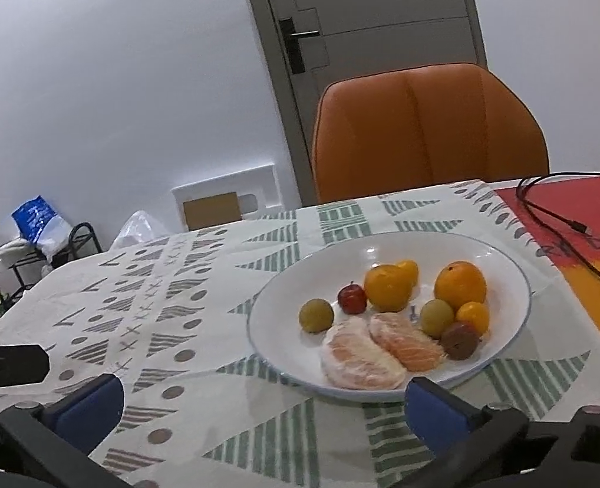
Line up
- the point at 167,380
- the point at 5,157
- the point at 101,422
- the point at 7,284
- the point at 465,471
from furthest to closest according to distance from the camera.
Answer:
1. the point at 7,284
2. the point at 5,157
3. the point at 167,380
4. the point at 101,422
5. the point at 465,471

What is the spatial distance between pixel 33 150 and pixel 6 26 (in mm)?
640

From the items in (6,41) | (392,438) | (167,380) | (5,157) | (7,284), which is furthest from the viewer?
(7,284)

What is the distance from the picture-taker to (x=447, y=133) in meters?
0.83

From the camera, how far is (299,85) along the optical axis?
1674 millimetres

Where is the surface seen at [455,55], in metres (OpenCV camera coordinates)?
(0.633, -0.761, 1.584)

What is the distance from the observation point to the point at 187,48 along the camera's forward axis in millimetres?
1625

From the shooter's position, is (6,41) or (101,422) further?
(6,41)

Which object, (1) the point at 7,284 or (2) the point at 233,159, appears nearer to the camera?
(2) the point at 233,159

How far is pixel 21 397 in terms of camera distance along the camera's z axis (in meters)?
0.33

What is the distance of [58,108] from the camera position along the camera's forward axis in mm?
1715

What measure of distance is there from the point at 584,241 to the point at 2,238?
2.45m

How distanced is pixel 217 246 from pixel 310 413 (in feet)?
1.11

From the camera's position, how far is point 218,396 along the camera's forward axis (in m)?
0.30

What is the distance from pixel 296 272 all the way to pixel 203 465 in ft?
0.61

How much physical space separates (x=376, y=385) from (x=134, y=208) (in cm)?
184.6

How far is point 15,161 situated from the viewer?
1807mm

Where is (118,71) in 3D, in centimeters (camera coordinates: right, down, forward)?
(-75.2, -74.7, 165.4)

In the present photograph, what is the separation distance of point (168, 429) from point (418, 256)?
0.25 m

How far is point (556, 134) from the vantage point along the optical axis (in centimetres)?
118.2

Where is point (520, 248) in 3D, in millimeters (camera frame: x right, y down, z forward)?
(200, 1, 364)

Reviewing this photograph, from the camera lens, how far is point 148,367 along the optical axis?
350mm

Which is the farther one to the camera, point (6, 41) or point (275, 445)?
point (6, 41)
